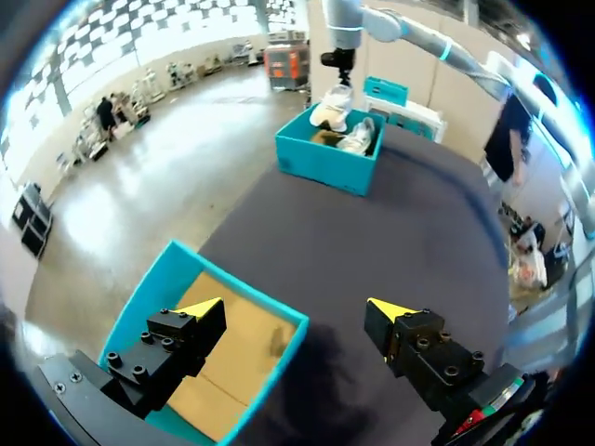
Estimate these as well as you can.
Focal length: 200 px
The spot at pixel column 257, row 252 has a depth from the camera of 0.478 m.
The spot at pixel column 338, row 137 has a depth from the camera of 0.773 m.
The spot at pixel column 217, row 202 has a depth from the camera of 1.683 m.
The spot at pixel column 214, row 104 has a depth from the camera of 3.450 m.
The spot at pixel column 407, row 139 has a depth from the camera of 0.803 m.
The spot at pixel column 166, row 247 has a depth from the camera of 0.322 m.
